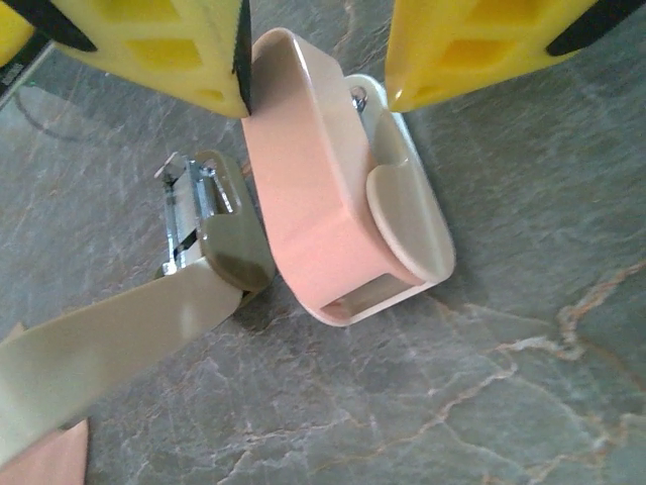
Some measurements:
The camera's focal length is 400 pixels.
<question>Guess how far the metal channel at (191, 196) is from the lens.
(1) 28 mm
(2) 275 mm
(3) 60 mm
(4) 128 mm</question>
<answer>(4)</answer>
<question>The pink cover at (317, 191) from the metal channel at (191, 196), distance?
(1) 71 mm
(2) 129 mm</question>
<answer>(1)</answer>
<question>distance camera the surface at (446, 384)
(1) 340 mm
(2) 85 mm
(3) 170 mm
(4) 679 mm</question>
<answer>(2)</answer>
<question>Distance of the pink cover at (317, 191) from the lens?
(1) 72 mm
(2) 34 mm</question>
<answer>(1)</answer>
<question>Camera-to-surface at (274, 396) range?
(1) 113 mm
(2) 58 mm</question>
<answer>(1)</answer>
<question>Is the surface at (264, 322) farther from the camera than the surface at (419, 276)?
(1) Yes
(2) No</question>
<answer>(1)</answer>
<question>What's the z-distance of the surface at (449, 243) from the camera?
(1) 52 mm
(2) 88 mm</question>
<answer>(2)</answer>
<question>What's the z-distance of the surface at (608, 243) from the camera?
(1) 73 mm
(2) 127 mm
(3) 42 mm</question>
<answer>(1)</answer>
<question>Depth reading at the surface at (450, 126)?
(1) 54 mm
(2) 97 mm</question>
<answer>(2)</answer>
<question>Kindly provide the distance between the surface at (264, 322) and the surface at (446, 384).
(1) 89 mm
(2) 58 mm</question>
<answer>(2)</answer>
